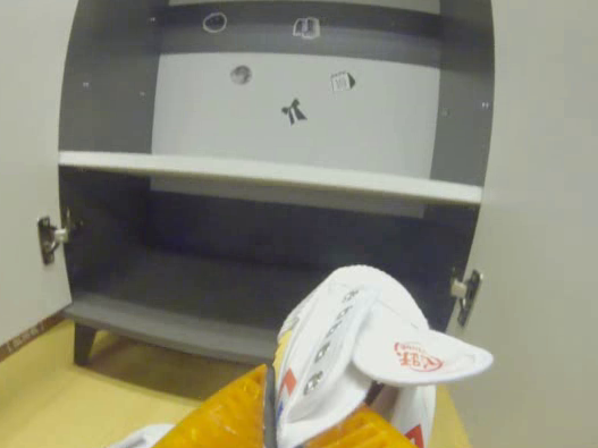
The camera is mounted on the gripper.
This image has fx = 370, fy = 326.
[request] Need the camera-distance difference: the spot at pixel (x=327, y=112) minus the spot at pixel (x=77, y=169). Measure in centimetres.
[reply] Close to 17.6 centimeters.
[request] Distance from the spot at pixel (x=190, y=98) to the spot at pixel (x=77, y=169) in centimetres?
[reply] Looks like 27.3 centimeters.
[request] how far away is the spot at pixel (x=65, y=108) from the camera in this shot
Measure in centimetres.
[reply] Roughly 35.0 centimeters.
[request] Report the depth value at the spot at pixel (x=235, y=141). Measure in centimetres.
[reply] Maybe 60.5 centimeters.
[request] Give me the depth of the spot at pixel (x=175, y=229). Measure in centimetres.
[reply] Estimated at 63.4 centimeters.
[request] Compute the depth of the spot at pixel (x=190, y=98) in camera coordinates. Measure in centimetres.
[reply] About 58.8 centimeters from the camera.
